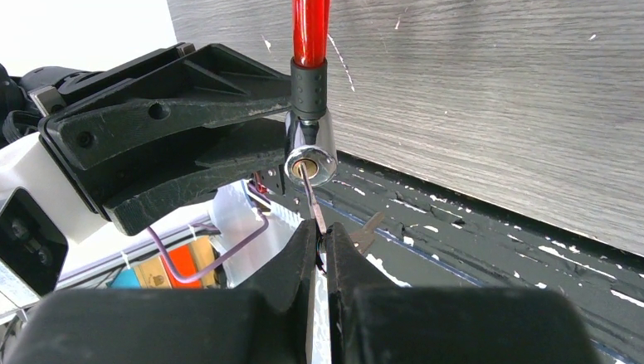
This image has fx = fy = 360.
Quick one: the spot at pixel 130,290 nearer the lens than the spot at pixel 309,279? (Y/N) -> Y
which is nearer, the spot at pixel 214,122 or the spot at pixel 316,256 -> the spot at pixel 316,256
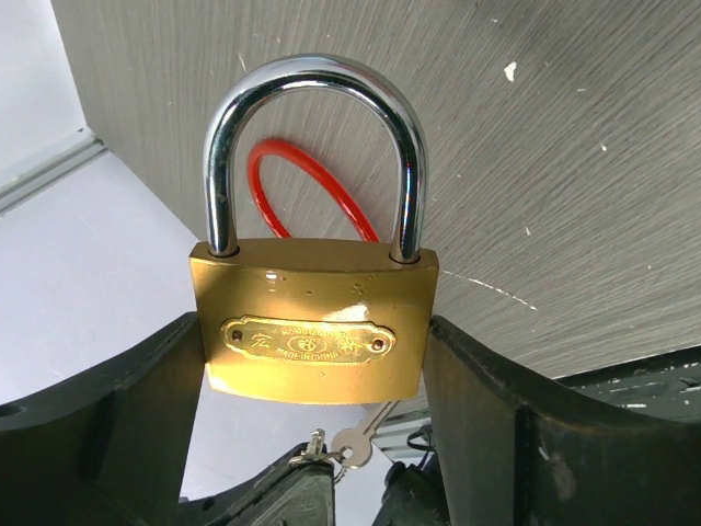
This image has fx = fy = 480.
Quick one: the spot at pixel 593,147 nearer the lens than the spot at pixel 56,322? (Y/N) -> Y
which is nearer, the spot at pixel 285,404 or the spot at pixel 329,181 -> the spot at pixel 329,181
